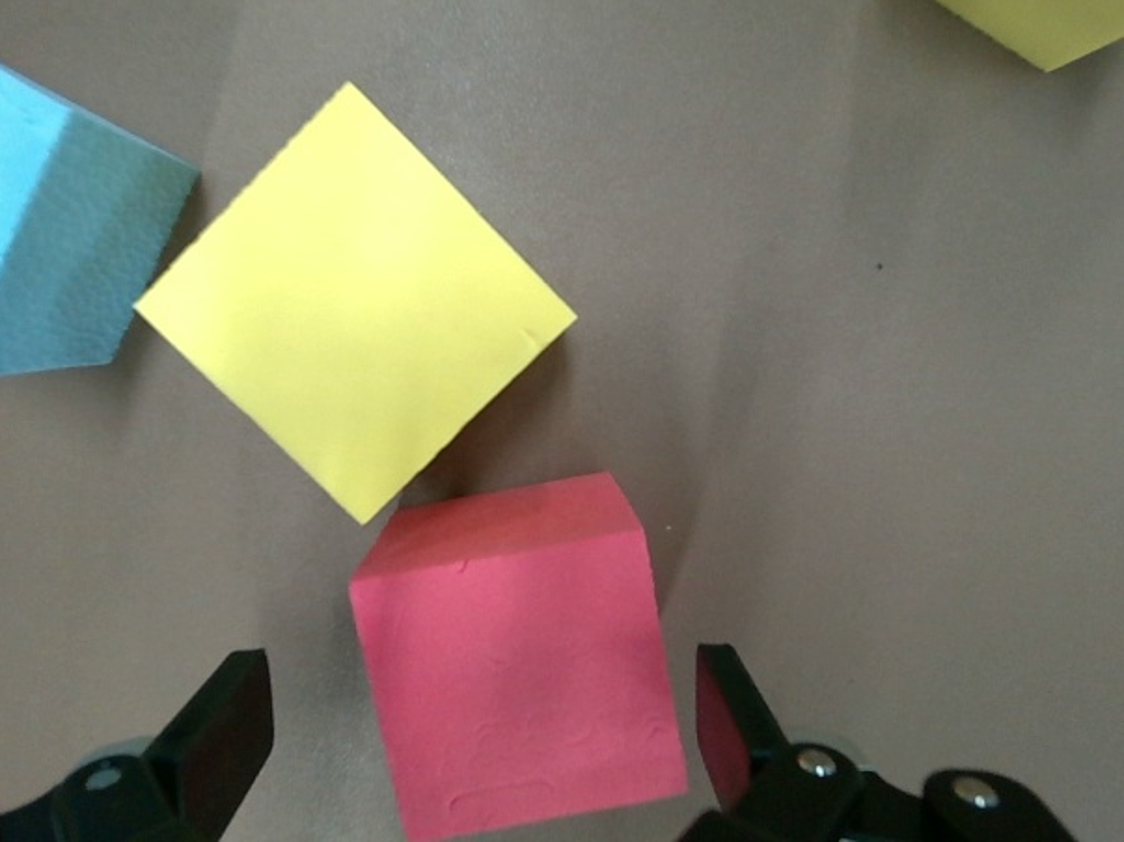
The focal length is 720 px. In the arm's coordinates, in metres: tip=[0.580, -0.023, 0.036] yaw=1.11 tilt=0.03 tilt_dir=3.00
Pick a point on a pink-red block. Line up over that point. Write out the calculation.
Pink-red block: at (509, 623)
Where the gripper would land: (484, 660)
Gap right in the picture: about 0.007 m
Gap up in the picture: about 0.015 m
Picture right, in the arm's axes = (cos(yaw), sin(yaw)) = (cos(1.11), sin(1.11)) = (0.445, 0.896)
Picture up, in the arm's axes = (-sin(yaw), cos(yaw)) = (-0.896, 0.445)
Move = gap right * picture right + gap up * picture up = 0.007 * (0.445, 0.896) + 0.015 * (-0.896, 0.445) = (-0.010, 0.013) m
Goal = tip + move = (0.580, -0.023) + (-0.010, 0.013) = (0.570, -0.010) m
Distance to move = sqrt((-0.010)^2 + 0.013^2) = 0.016 m
Lined up before moving (within 0.02 m)? 0.016 < 0.02, so yes
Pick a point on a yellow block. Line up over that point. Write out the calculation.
Yellow block: at (351, 302)
Where the gripper would land: (484, 660)
Gap right in the picture: about -0.022 m
Gap up in the picture: about 0.081 m
Picture right, in the arm's axes = (cos(yaw), sin(yaw)) = (cos(1.11), sin(1.11)) = (0.445, 0.896)
Picture up, in the arm's axes = (-sin(yaw), cos(yaw)) = (-0.896, 0.445)
Move = gap right * picture right + gap up * picture up = -0.022 * (0.445, 0.896) + 0.081 * (-0.896, 0.445) = (-0.082, 0.016) m
Goal = tip + move = (0.580, -0.023) + (-0.082, 0.016) = (0.498, -0.007) m
Distance to move = sqrt((-0.082)^2 + 0.016^2) = 0.084 m
Lined up before moving (within 0.02 m)? 0.084 >= 0.02, so no
